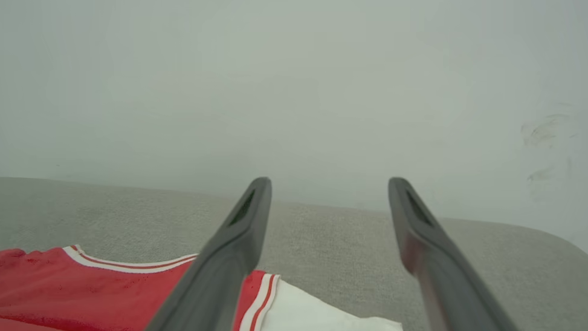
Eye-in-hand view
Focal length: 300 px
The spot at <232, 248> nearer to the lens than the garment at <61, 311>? Yep
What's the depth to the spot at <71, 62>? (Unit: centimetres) 67.8cm or so.
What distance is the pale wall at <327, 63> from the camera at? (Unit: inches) Roughly 22.0in from the viewpoint.
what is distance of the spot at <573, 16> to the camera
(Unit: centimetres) Somewhere near 43.7cm.
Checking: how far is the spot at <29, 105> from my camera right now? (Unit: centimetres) 74.5cm from the camera.
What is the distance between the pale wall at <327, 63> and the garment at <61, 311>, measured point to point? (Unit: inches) It comes to 20.0in.
